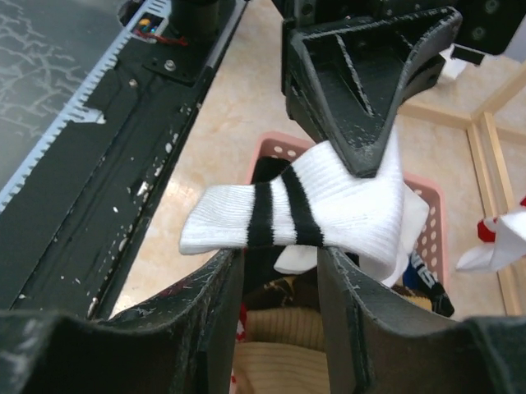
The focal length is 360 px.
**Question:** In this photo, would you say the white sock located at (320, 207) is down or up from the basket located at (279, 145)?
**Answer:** Down.

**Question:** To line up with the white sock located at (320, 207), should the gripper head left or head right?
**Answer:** Right.

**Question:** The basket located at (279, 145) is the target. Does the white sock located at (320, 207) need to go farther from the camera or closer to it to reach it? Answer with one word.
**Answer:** Farther.

